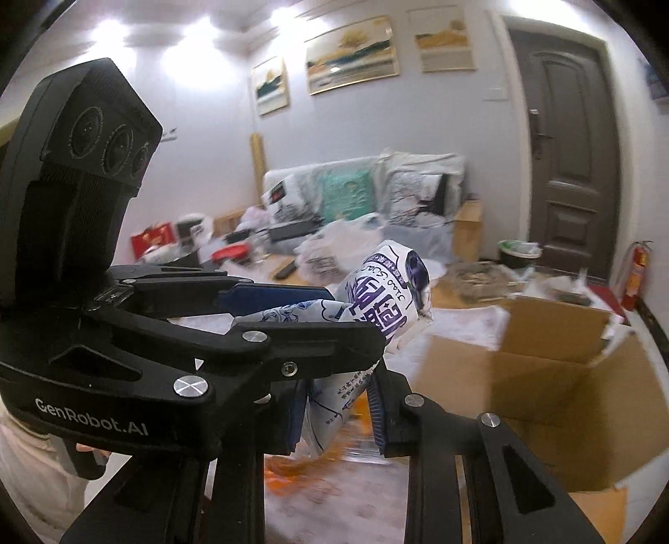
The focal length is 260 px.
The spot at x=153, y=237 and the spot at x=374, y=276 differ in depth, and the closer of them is the spot at x=374, y=276.
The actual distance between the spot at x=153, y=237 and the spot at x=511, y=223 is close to 2.5 m.
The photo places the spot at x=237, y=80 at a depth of 1.8 m.
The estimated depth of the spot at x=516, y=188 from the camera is 1.3 m.
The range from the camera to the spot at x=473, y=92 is 1.2 m.
